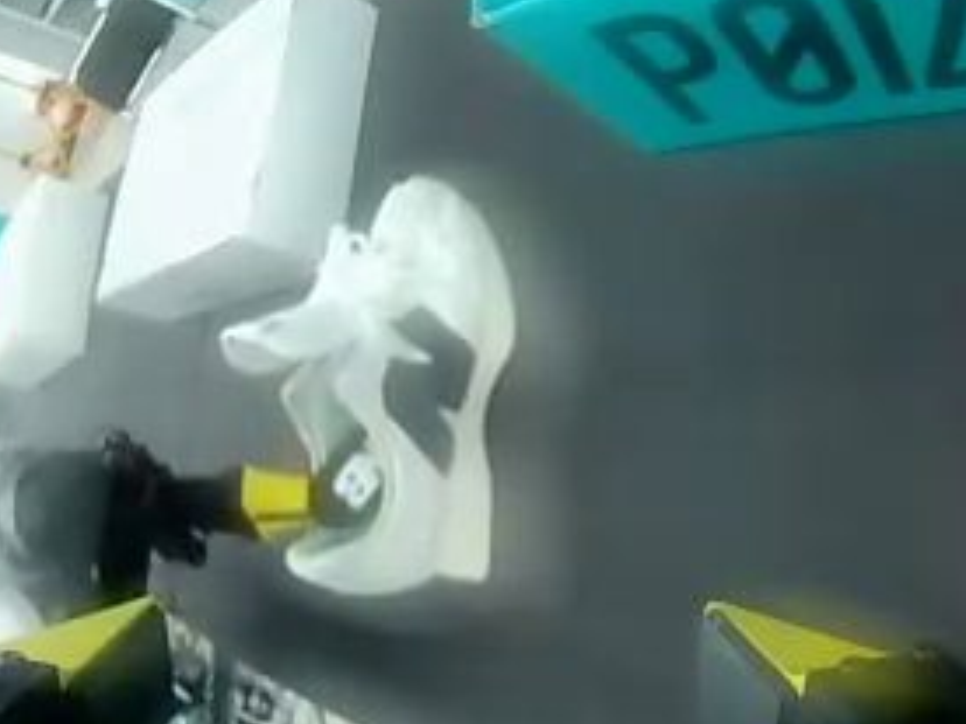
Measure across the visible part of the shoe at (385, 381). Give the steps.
Actual size ≈ 24.0 cm
Edge pixels: (339, 231), (445, 575)
Apparent size = sqrt((445 - 339)^2 + (575 - 231)^2) = 360 px
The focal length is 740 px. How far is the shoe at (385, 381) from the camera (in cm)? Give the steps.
Depth = focal length * actual size / apparent size = 740 * 24.0 / 360 = 49.3 cm
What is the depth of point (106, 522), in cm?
40.4
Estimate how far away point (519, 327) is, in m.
0.488
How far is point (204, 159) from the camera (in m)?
0.685
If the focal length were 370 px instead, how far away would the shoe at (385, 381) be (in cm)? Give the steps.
Depth = focal length * actual size / apparent size = 370 * 24.0 / 360 = 24.7 cm
